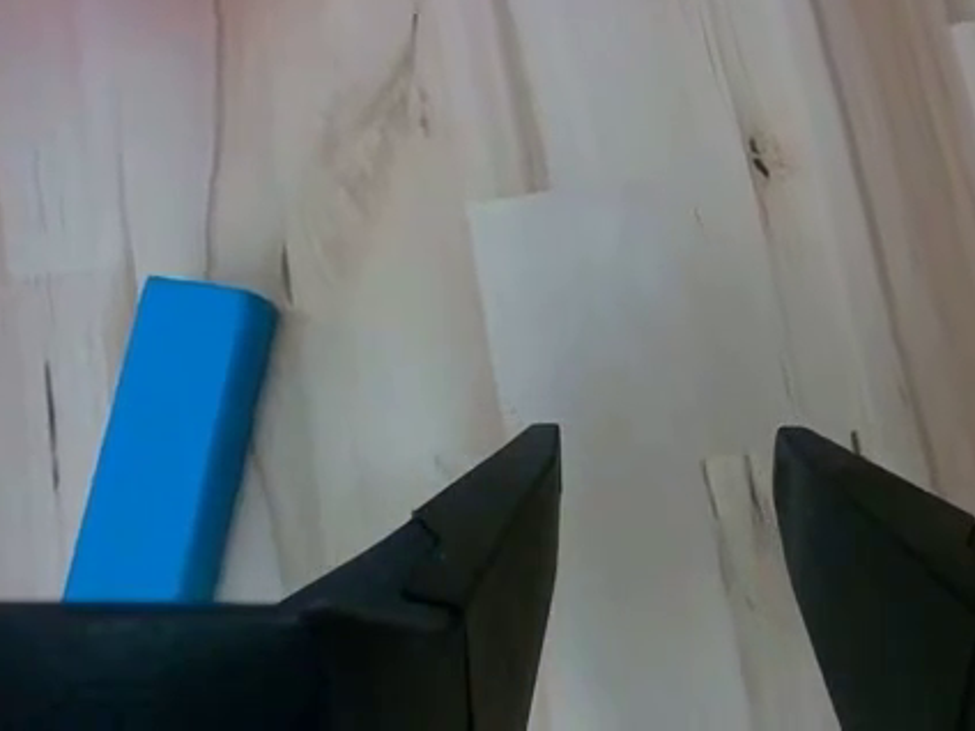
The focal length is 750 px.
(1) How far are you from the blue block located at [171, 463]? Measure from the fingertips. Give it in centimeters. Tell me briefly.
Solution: Around 10.9 cm, I'd say.
